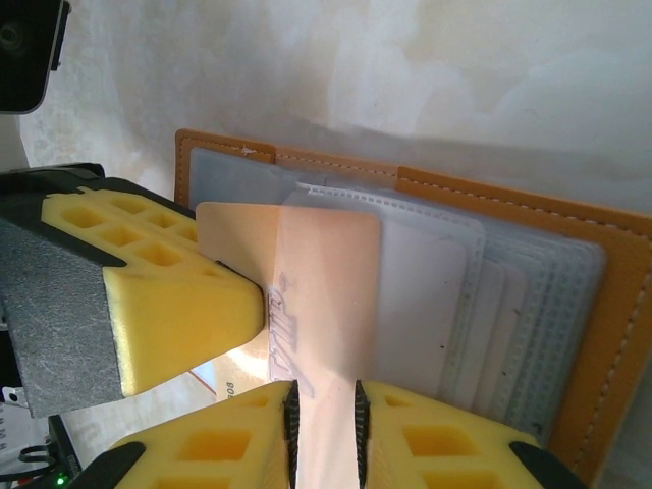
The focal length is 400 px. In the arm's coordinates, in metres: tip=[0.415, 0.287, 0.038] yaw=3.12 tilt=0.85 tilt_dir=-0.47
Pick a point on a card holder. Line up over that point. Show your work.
Card holder: pixel (621, 306)
Spot straight below the gripper: (349, 390)
Gap right in the picture ~ 0.051 m
Gap up in the picture ~ 0.028 m
Picture right, in the arm's axes = (cos(yaw), sin(yaw)) = (cos(3.12), sin(3.12)) = (-1.000, 0.022)
Picture up, in the arm's axes = (-sin(yaw), cos(yaw)) = (-0.022, -1.000)
Move = gap right * picture right + gap up * picture up = 0.051 * (-1.000, 0.022) + 0.028 * (-0.022, -1.000) = (-0.052, -0.027) m
Goal = tip + move = (0.415, 0.287) + (-0.052, -0.027) = (0.363, 0.260) m
Length of the move = sqrt((-0.052)**2 + (-0.027)**2) = 0.059 m
Lined up already (within 0.02 m)? 0.059 >= 0.02, so no
